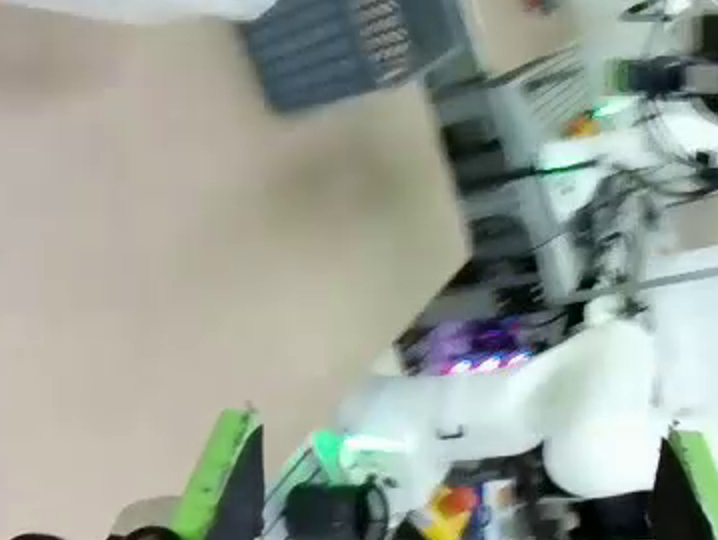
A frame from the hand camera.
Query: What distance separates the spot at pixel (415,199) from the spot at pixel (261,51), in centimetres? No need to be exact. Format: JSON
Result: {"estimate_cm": 33}
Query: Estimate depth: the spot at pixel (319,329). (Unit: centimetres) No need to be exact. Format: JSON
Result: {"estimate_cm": 71}
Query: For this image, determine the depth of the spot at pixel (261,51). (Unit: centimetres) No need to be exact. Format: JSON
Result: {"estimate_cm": 67}
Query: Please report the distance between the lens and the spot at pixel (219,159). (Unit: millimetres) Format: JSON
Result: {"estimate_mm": 633}
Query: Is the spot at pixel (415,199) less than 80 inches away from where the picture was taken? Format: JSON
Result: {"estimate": true}
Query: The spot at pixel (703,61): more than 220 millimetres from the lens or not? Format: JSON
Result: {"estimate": true}
